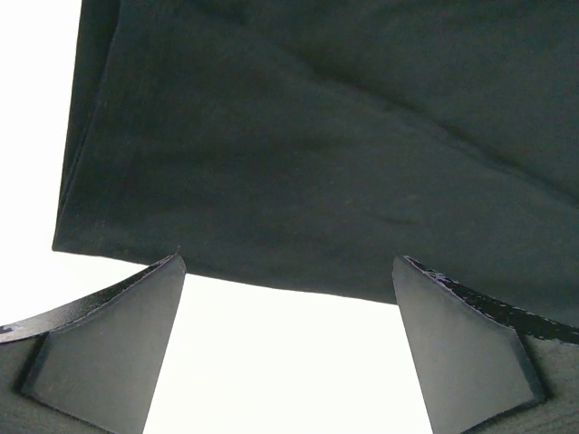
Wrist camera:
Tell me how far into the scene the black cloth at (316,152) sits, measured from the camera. 201 mm
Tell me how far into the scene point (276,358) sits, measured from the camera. 245 mm
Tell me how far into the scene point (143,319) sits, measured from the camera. 109 mm
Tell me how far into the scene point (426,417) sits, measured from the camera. 300 mm
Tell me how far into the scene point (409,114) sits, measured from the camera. 204 mm
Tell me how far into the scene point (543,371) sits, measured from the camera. 60 mm
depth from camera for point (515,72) 208 mm
